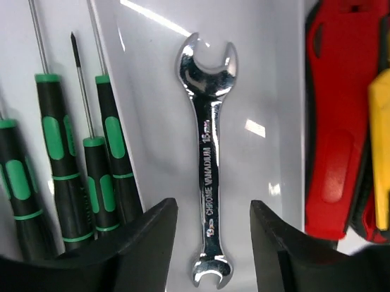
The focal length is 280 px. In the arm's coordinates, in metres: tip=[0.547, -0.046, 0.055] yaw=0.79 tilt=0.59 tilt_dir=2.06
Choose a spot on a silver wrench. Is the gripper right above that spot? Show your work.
Silver wrench: pixel (208, 162)
Spot straight below the gripper: (209, 195)
Offset right in the image: about 0.000 m
Offset up in the image: about 0.020 m
Image right, in the arm's axes = (cos(yaw), sin(yaw)) = (cos(0.79), sin(0.79)) = (0.704, 0.710)
Image up, in the arm's axes = (-sin(yaw), cos(yaw)) = (-0.710, 0.704)
Move = offset right * image right + offset up * image up = 0.000 * (0.704, 0.710) + 0.020 * (-0.710, 0.704) = (-0.014, 0.014) m
Target = tip + move = (0.547, -0.046) + (-0.014, 0.014) = (0.533, -0.032) m
Distance to move = sqrt((-0.014)^2 + 0.014^2) = 0.01980 m
Lined up (within 0.02 m)? 0.01980 < 0.02, so yes
